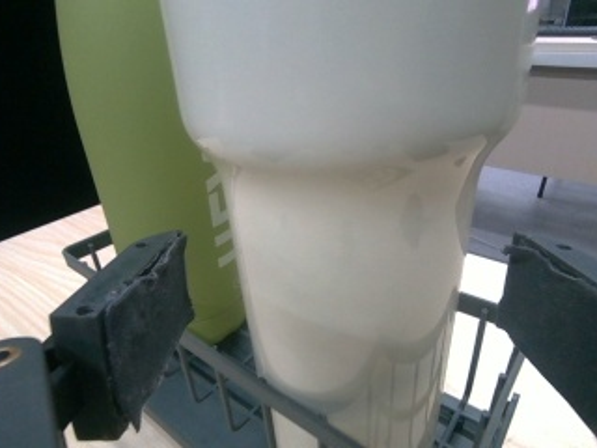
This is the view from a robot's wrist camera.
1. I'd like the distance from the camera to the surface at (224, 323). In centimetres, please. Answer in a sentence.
Relative to the camera, the surface at (224, 323) sits at a depth of 23.0 cm.
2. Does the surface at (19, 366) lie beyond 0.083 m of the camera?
nope
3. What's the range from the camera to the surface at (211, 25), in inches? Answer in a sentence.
Relative to the camera, the surface at (211, 25) sits at a depth of 3.2 in.
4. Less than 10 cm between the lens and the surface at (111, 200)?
nope
